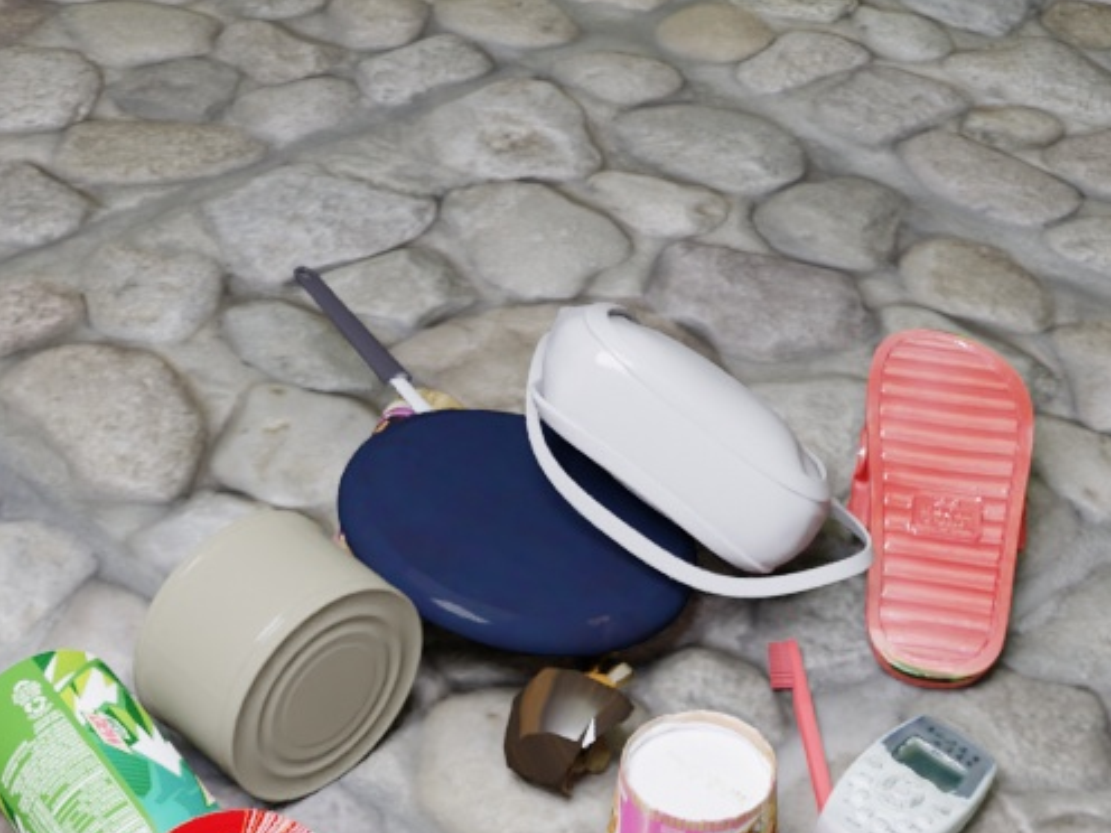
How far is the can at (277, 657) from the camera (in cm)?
102.2
